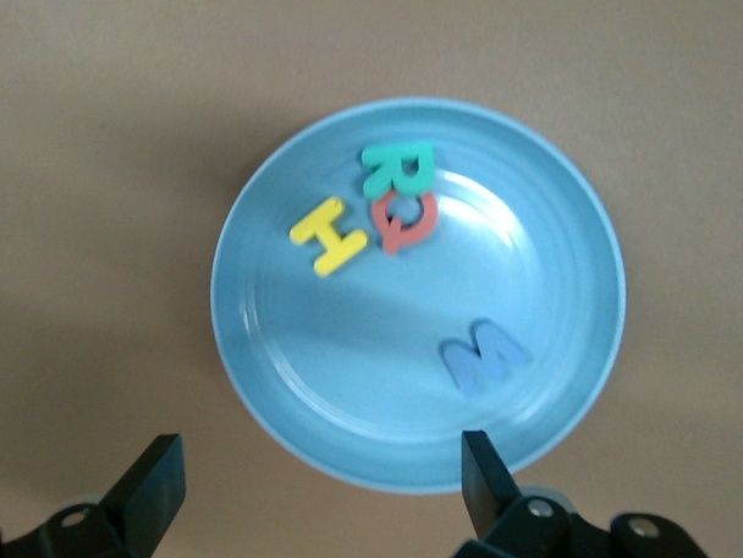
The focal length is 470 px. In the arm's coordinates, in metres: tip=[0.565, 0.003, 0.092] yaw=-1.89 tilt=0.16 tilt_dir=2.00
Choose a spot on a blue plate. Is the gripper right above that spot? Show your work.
Blue plate: pixel (336, 362)
Going straight down, the gripper lands at: (351, 344)
Error right in the image ≈ -0.008 m
Error up in the image ≈ -0.010 m
Image right, in the arm's axes = (cos(yaw), sin(yaw)) = (cos(-1.89), sin(-1.89)) = (-0.314, -0.949)
Image up, in the arm's axes = (-sin(yaw), cos(yaw)) = (0.949, -0.314)
Move = error right × image right + error up × image up = -0.008 × (-0.314, -0.949) + (-0.010) × (0.949, -0.314) = (-0.007, 0.011) m
Target = tip + move = (0.565, 0.003) + (-0.007, 0.011) = (0.558, 0.014) m
Distance to move = √((-0.007)² + 0.011²) = 0.013 m
Lined up (within 0.02 m)? 0.013 < 0.02, so yes
